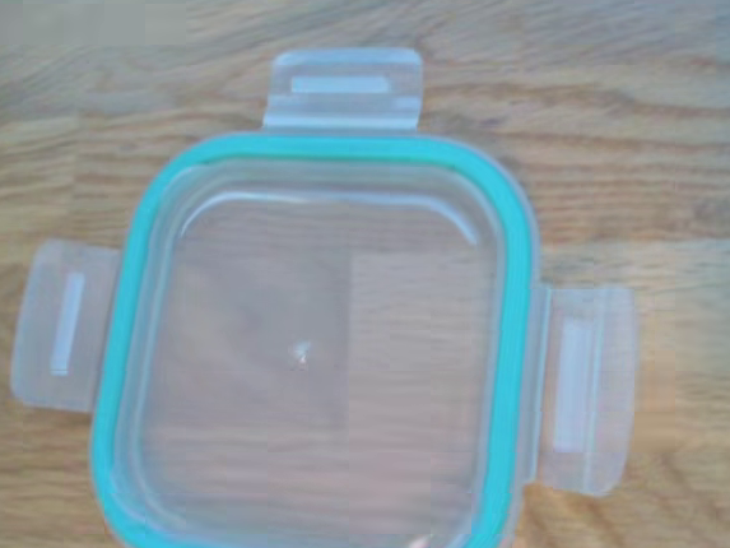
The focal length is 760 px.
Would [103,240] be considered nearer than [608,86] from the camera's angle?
No

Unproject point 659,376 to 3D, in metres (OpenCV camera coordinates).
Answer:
(0.075, 0.026, 0.196)

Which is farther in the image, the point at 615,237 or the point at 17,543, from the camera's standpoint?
the point at 17,543

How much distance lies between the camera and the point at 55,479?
24.1 cm

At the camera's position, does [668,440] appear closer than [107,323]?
Yes

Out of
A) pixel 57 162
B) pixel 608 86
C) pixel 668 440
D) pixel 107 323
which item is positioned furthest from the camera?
pixel 57 162

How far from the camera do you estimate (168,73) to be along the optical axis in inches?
10.14

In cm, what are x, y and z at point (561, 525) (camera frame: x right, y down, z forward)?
(5.0, 6.4, 19.7)

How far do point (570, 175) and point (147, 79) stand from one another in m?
0.144

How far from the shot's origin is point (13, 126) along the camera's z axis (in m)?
0.272

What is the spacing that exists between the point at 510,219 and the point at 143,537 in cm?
13.6

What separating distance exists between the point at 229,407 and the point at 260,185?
0.226 feet

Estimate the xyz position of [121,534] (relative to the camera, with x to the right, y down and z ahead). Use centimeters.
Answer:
(-6.9, 7.4, 21.9)

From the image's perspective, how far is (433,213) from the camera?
221 mm

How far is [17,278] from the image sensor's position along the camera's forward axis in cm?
25.9

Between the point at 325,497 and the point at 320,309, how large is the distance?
5.3 cm

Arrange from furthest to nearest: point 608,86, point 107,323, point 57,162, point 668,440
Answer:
point 57,162 → point 107,323 → point 608,86 → point 668,440

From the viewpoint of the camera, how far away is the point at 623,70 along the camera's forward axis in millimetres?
214

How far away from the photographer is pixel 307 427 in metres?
0.220

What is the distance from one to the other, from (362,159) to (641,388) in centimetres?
9.8

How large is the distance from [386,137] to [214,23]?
0.077m

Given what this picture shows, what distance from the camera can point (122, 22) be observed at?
26.7cm

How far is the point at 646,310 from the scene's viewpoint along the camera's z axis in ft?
0.657
